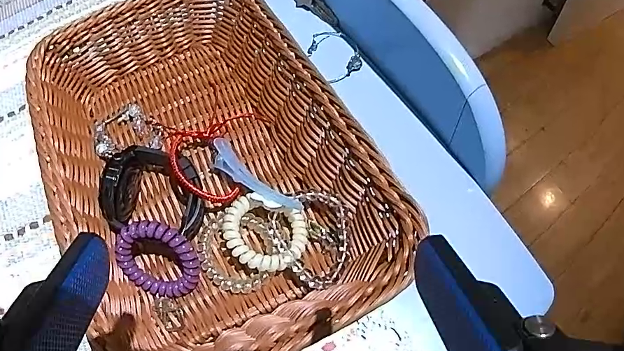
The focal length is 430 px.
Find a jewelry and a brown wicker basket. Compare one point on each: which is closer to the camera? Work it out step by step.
Jewelry: pixel (135, 232), depth ≈ 23.8 cm
Brown wicker basket: pixel (197, 49), depth ≈ 37.6 cm
Depths: 23.8 < 37.6
Closer: jewelry
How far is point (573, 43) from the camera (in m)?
1.412
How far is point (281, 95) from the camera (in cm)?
31.1
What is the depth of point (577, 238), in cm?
98.7
